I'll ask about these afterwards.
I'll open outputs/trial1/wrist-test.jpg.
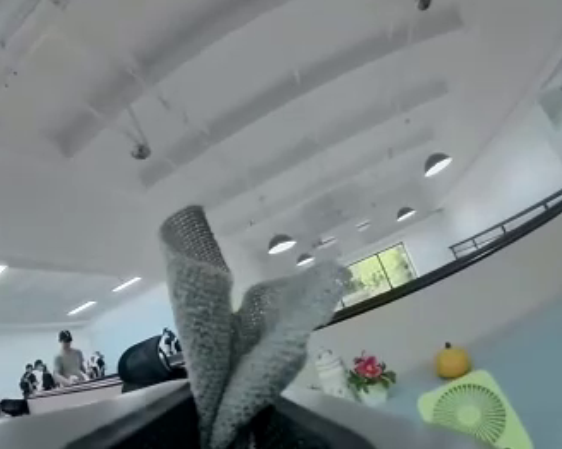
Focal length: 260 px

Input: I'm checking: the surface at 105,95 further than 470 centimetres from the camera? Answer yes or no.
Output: No.
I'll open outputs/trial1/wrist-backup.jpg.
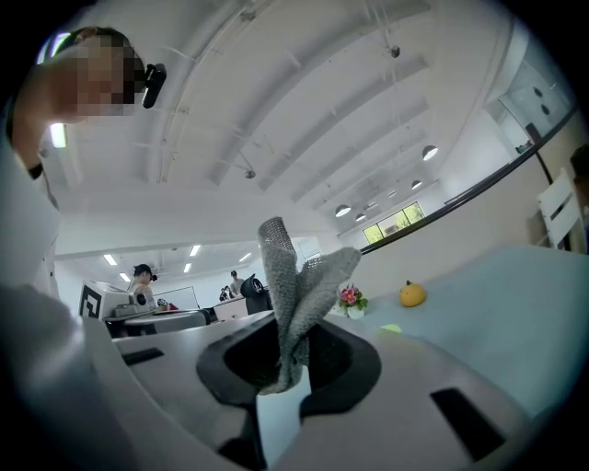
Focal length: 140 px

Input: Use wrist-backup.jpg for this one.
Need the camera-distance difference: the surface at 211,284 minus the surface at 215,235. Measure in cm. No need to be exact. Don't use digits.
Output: Two hundred eighty-eight centimetres.
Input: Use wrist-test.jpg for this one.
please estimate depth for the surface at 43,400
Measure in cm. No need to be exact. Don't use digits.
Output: One hundred centimetres.
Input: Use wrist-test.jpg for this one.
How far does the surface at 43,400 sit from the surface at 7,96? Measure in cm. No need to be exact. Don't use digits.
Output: Two hundred fifty-six centimetres.
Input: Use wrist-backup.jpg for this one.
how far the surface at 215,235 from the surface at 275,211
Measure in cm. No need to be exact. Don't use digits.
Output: Two hundred one centimetres.
